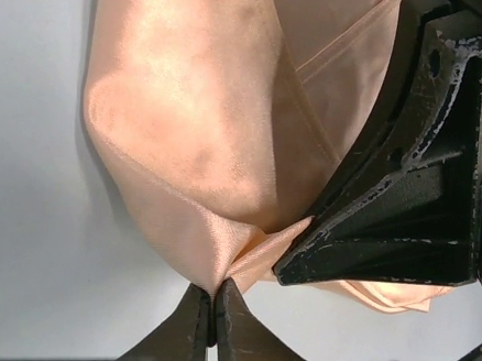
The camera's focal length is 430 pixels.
Input: How far the fingers are from the cloth located at <192, 122>?
A: 31 millimeters B: 15 millimeters C: 7 millimeters D: 65 millimeters
Output: D: 65 millimeters
